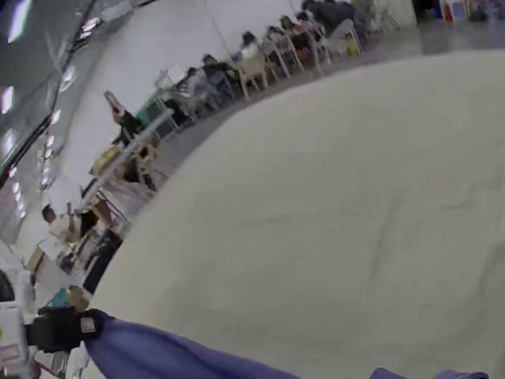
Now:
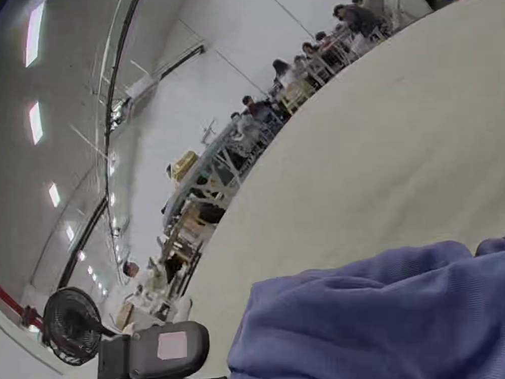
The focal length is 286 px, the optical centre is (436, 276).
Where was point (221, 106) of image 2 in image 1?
[185, 53]
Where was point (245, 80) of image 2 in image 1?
[217, 35]
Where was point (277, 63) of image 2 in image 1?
[246, 35]
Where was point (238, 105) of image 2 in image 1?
[198, 61]
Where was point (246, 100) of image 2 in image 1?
[207, 58]
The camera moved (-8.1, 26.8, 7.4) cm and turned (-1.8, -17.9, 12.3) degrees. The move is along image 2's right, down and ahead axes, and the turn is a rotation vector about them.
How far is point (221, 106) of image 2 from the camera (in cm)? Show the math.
Same point in image 1: (185, 53)
Lens distortion: too large to triangulate
Depth ≈ 621.9 cm
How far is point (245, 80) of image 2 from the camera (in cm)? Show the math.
Same point in image 1: (217, 35)
Lens distortion: too large to triangulate
Depth ≈ 563.8 cm
